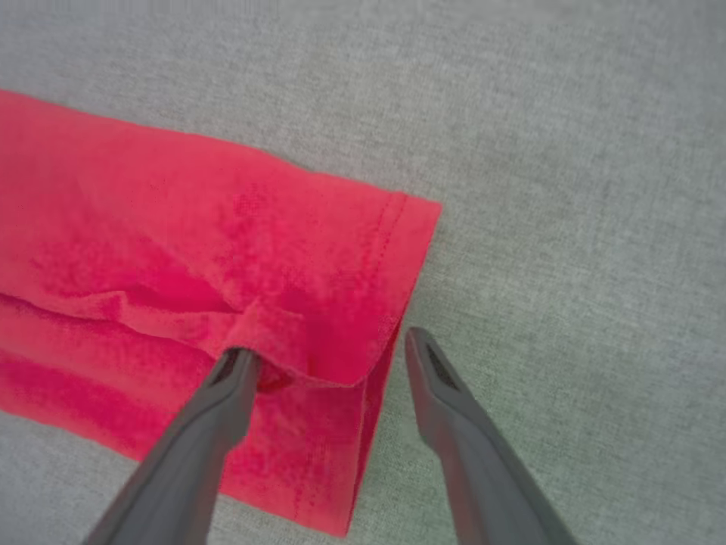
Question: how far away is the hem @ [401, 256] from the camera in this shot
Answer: 0.115 m.

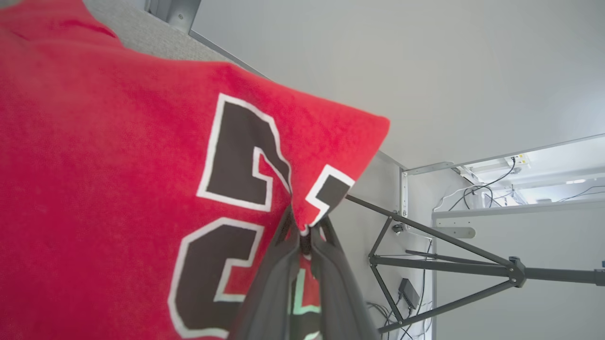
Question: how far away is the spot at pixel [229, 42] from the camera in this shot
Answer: 0.512 m.

